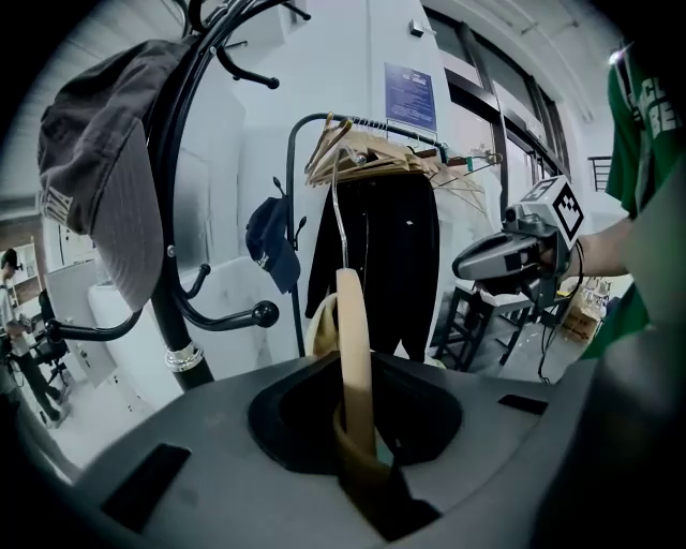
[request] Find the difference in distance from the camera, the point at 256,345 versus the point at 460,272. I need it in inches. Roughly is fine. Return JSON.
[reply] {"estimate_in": 20}
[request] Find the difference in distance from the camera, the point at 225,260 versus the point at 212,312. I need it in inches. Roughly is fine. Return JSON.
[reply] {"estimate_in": 5}
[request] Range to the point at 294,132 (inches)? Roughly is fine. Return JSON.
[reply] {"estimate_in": 17}
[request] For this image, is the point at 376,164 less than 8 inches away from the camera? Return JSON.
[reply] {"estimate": false}
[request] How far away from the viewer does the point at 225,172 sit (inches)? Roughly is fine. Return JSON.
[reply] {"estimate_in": 18}
